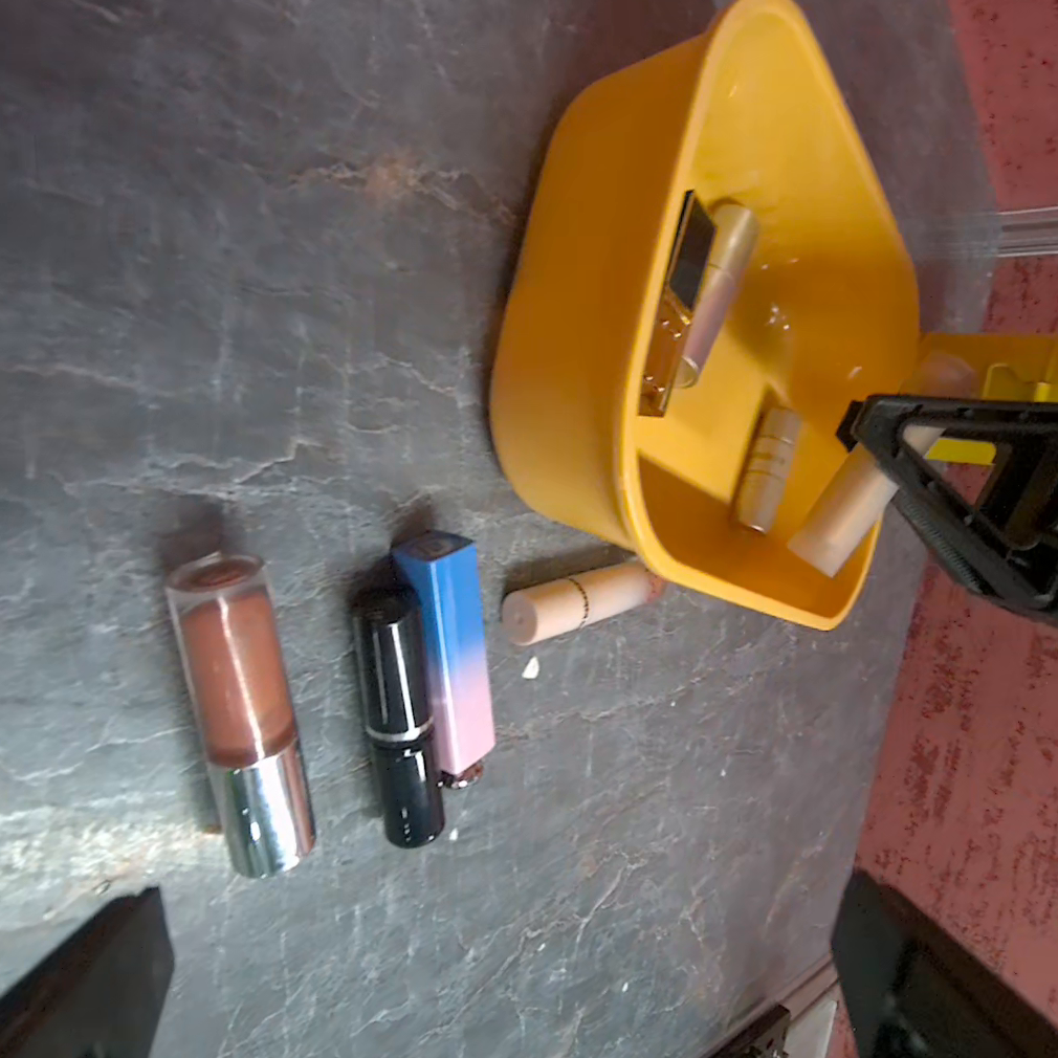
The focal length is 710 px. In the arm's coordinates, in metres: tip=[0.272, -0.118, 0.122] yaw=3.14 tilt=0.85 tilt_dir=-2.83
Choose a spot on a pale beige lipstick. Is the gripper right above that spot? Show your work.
Pale beige lipstick: at (842, 516)
Going straight down, the gripper lands at: (179, 686)
Error right in the picture ≈ 0.247 m
Error up in the picture ≈ 0.005 m
Picture right, in the arm's axes = (cos(yaw), sin(yaw)) = (cos(3.14), sin(3.14)) = (-1.000, 0.002)
Picture up, in the arm's axes = (-sin(yaw), cos(yaw)) = (-0.002, -1.000)
Move = error right * picture right + error up * picture up = 0.247 * (-1.000, 0.002) + 0.005 * (-0.002, -1.000) = (-0.247, -0.005) m
Target = tip + move = (0.272, -0.118) + (-0.247, -0.005) = (0.025, -0.123) m
Length of the move = sqrt((-0.247)^2 + (-0.005)^2) = 0.247 m
Lined up (within 0.02 m)? 0.247 >= 0.02, so no
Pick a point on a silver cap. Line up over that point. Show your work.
Silver cap: at (266, 814)
Going straight down, the gripper lands at: (179, 686)
Error right in the picture ≈ 0.014 m
Error up in the picture ≈ -0.034 m
Picture right, in the arm's axes = (cos(yaw), sin(yaw)) = (cos(3.14), sin(3.14)) = (-1.000, 0.002)
Picture up, in the arm's axes = (-sin(yaw), cos(yaw)) = (-0.002, -1.000)
Move = error right * picture right + error up * picture up = 0.014 * (-1.000, 0.002) + (-0.034) * (-0.002, -1.000) = (-0.014, 0.034) m
Target = tip + move = (0.272, -0.118) + (-0.014, 0.034) = (0.258, -0.084) m
Length of the move = sqrt((-0.014)^2 + 0.034^2) = 0.037 m
Already lined up (within 0.02 m)? 0.037 >= 0.02, so no
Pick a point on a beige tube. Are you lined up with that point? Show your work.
Beige tube: at (578, 607)
Going straight down, the gripper lands at: (179, 686)
Error right in the picture ≈ 0.142 m
Error up in the picture ≈ -0.017 m, after correcting for the viewing angle (in raw pixels, the point is above the landing spot)
Picture right, in the arm's axes = (cos(yaw), sin(yaw)) = (cos(3.14), sin(3.14)) = (-1.000, 0.002)
Picture up, in the arm's axes = (-sin(yaw), cos(yaw)) = (-0.002, -1.000)
Move = error right * picture right + error up * picture up = 0.142 * (-1.000, 0.002) + (-0.017) * (-0.002, -1.000) = (-0.142, 0.017) m
Target = tip + move = (0.272, -0.118) + (-0.142, 0.017) = (0.130, -0.101) m
Length of the move = sqrt((-0.142)^2 + 0.017^2) = 0.143 m
Lined up (within 0.02 m)? 0.143 >= 0.02, so no
